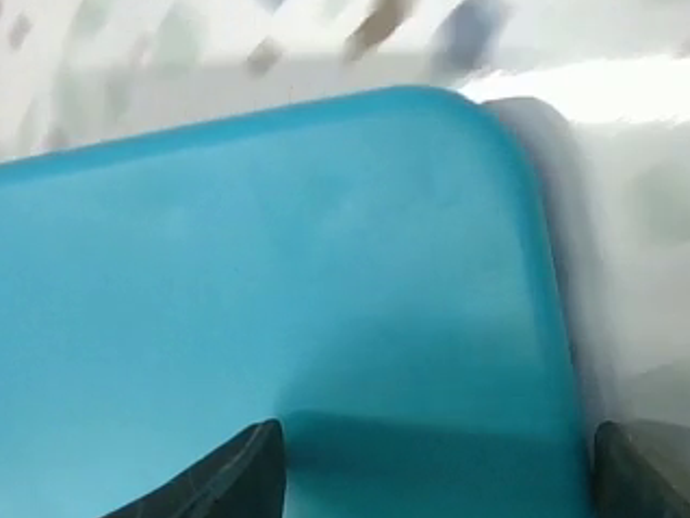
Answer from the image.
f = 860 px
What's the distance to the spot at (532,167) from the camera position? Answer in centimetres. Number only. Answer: 15.2
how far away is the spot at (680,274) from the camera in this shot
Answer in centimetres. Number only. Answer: 13.4
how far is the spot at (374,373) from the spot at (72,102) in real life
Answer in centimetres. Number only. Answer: 15.8
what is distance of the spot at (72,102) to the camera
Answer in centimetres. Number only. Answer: 26.4
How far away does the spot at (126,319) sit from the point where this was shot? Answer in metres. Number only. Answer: 0.161
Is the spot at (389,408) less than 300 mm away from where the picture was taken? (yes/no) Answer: Yes.
